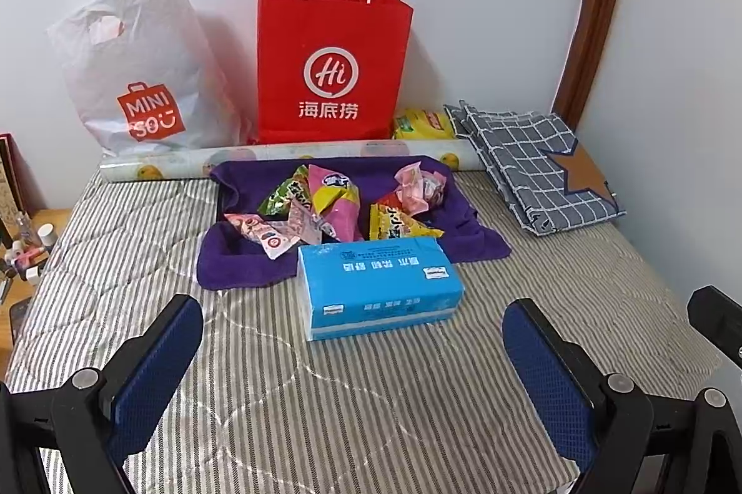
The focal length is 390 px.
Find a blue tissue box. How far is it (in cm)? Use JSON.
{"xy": [377, 287], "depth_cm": 35.5}
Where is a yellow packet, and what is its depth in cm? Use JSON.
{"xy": [424, 124], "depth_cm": 71.6}
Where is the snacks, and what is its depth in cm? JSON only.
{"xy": [333, 208], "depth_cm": 44.1}
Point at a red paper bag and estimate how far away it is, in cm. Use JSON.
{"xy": [330, 68], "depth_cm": 57.4}
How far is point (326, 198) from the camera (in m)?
0.440
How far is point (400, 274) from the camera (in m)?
0.372
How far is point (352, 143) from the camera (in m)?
0.618
